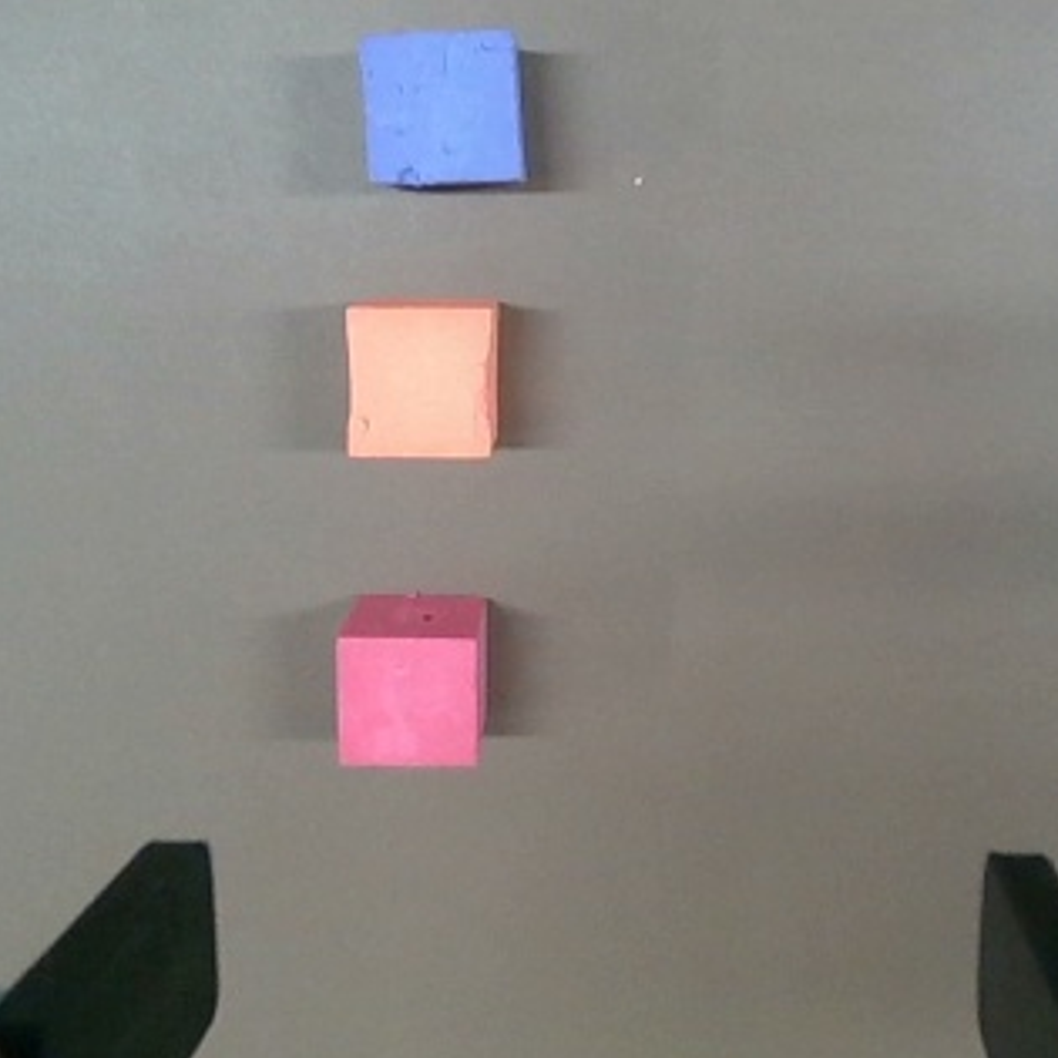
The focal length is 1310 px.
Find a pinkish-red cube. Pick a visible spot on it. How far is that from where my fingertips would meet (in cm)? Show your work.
Where the fingertips would meet: at (600, 926), depth ≈ 16.4 cm
Pinkish-red cube: at (411, 683), depth ≈ 56.3 cm
Ahead = object depth - fingertip depth = 56.3 - 16.4 = 39.9 cm
Right of the fingertips ≈ -10.7 cm
Down from the fingertips ≈ 4.5 cm
Distance = √(ahead² + right² + down²) = √(39.9² + (-10.7)² + 4.5²) = 41.6 cm
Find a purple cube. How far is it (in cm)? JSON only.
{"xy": [438, 115], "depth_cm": 52.4}
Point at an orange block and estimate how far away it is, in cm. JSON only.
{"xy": [424, 384], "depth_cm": 53.7}
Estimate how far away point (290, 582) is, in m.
0.61
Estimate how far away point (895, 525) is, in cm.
62.7
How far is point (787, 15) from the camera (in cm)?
58.3
